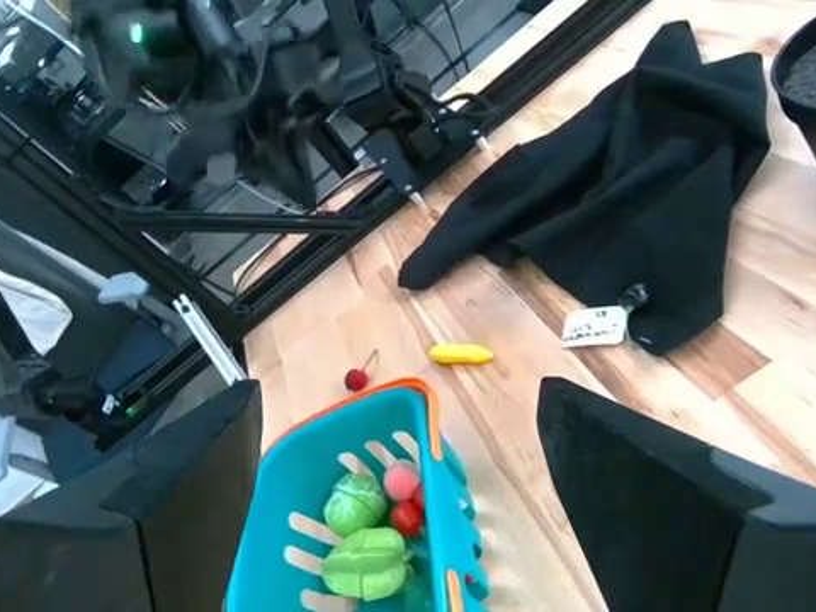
To reach the horizontal middle of the picture, the small white tag at (594,328) must slide left.
As the camera sees it, getting the small white tag at (594,328) to the black cloth at (606,198) takes a move of 0.024 m right, 0.111 m up and 0.031 m forward.
